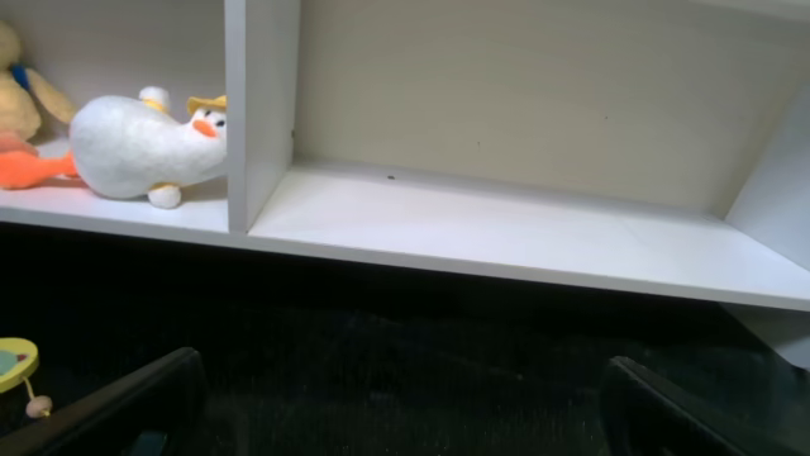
As a diptych made by cutting this image in two, which panel shows the white plush duck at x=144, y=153, right or left?
left
If the camera panned left, would the white plush duck's distance from the centre of the view grow?
no
